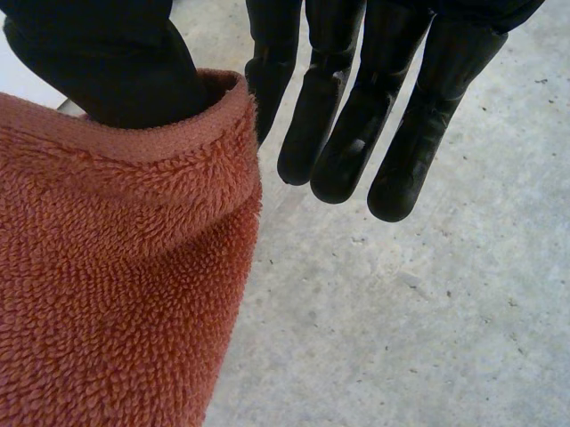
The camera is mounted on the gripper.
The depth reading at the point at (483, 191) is 26.8 inches.
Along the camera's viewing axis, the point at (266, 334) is 26.0 inches out.
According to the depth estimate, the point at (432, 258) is 26.0 inches from the camera.
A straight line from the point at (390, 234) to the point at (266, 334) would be 12.0 inches long.
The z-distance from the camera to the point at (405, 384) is 24.0 inches.
